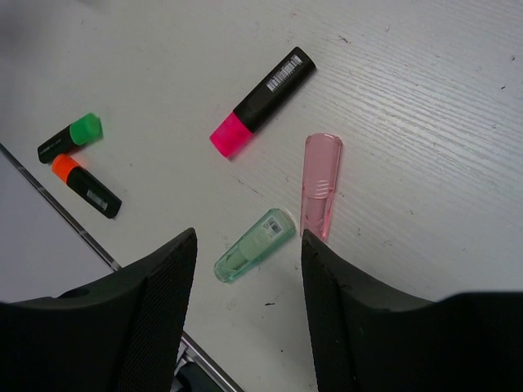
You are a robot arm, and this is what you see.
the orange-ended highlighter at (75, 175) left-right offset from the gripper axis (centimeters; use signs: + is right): -20.2
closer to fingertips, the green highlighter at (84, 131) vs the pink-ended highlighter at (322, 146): pink-ended highlighter
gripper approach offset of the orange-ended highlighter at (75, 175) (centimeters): 16.2
